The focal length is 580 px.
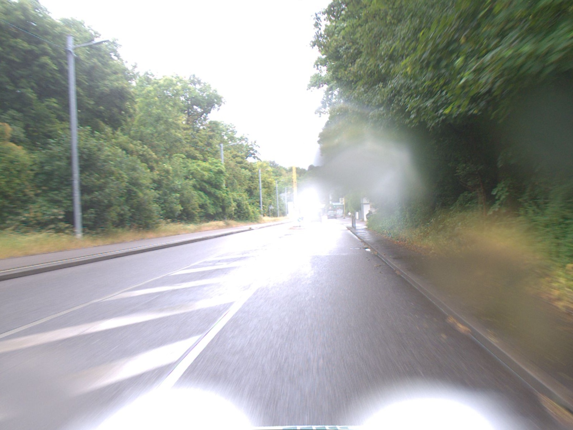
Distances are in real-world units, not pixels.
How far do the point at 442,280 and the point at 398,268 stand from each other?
3.68 metres

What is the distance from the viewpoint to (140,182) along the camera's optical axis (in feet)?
112

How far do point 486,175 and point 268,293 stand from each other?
10.4 metres

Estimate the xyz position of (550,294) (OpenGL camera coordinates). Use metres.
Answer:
(4.05, -1.16, -8.81)

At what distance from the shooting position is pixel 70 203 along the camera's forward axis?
85.7 feet

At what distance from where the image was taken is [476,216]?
1763 centimetres

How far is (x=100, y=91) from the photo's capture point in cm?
3196

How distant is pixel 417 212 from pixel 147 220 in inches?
675

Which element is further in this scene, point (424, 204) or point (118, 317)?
point (424, 204)

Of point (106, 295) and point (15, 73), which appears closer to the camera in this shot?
point (106, 295)

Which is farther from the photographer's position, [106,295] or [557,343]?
[106,295]

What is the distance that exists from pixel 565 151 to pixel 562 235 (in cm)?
316

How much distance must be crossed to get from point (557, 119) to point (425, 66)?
124 inches

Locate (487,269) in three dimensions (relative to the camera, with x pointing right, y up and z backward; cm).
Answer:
(428, -111, -1226)

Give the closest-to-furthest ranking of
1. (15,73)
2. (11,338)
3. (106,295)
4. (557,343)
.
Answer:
1. (557,343)
2. (11,338)
3. (106,295)
4. (15,73)

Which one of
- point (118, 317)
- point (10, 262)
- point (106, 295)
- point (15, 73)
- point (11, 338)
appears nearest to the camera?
point (11, 338)

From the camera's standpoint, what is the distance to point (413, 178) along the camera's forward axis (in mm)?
28709

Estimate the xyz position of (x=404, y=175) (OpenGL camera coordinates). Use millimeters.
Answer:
(5761, 1857, -28077)

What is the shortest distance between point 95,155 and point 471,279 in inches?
805

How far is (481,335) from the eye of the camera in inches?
276

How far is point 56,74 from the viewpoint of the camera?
28.8 m

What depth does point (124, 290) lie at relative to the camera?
11696mm

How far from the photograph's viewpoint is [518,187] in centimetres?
1727
